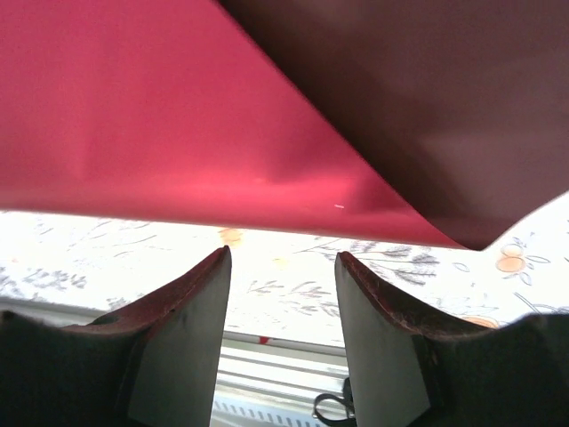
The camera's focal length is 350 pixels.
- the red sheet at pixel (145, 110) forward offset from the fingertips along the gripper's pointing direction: 3.2 in
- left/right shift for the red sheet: left: 3.0 in
